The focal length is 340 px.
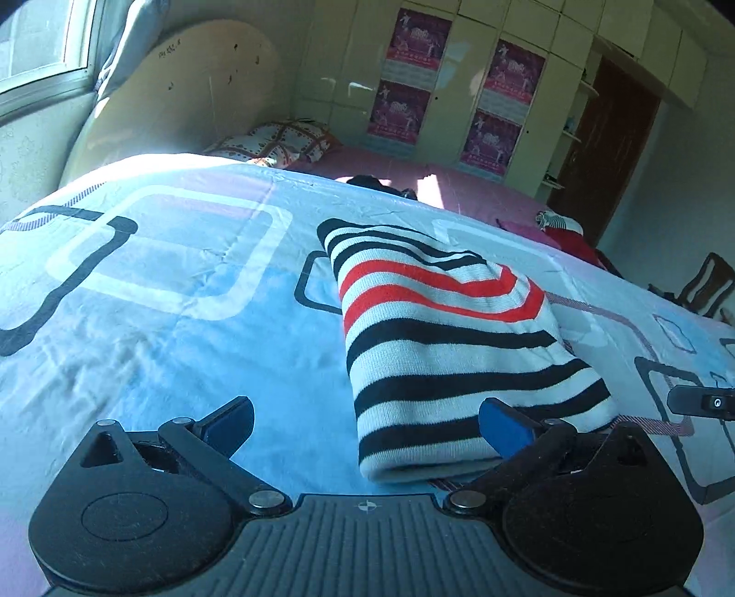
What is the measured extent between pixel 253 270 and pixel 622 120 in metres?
3.77

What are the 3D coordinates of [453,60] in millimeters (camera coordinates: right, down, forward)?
(615, -1876, 1935)

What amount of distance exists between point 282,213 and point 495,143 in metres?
2.50

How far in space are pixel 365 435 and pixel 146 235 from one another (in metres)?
0.34

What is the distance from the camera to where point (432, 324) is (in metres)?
0.25

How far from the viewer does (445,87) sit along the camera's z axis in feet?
6.84

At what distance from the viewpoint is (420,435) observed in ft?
0.63

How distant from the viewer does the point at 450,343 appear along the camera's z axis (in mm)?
244

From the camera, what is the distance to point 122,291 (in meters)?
0.27

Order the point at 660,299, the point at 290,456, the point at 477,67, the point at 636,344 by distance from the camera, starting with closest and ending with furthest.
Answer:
the point at 290,456, the point at 636,344, the point at 660,299, the point at 477,67

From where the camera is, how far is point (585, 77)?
2.00 metres

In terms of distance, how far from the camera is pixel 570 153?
263.8 cm

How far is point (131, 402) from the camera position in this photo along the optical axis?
197mm

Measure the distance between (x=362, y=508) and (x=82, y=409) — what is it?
0.776 ft

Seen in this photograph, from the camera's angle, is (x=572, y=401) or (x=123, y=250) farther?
(x=123, y=250)

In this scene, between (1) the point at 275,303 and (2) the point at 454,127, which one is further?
(2) the point at 454,127

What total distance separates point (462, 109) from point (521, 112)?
47.4 centimetres

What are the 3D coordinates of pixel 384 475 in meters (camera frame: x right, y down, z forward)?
(0.010, 0.092, 0.190)

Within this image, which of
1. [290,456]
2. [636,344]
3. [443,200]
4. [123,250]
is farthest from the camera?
[443,200]

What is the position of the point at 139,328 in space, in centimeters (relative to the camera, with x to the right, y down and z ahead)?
(-19.0, 0.7, 24.4)

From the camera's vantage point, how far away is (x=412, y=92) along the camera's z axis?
2142 millimetres

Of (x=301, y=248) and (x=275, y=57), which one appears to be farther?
(x=275, y=57)

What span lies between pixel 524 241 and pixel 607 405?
1.421ft
